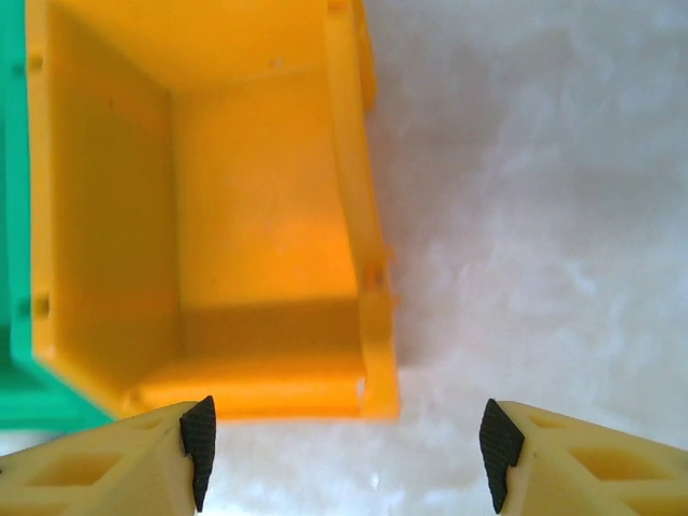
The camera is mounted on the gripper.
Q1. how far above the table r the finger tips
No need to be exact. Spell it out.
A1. Eleven centimetres.

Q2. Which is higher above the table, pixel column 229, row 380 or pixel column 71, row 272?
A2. Pixel column 71, row 272.

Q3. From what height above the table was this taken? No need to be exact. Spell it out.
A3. Twenty centimetres.

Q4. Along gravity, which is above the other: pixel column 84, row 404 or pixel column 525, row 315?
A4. Pixel column 84, row 404.

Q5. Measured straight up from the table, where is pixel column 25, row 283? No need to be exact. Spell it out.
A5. Eight centimetres.

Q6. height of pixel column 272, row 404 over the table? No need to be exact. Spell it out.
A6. Four centimetres.

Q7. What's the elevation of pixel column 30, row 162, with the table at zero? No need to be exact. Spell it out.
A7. Eight centimetres.

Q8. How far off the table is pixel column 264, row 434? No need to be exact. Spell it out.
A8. Zero centimetres.

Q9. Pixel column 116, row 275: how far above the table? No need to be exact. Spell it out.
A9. Five centimetres.

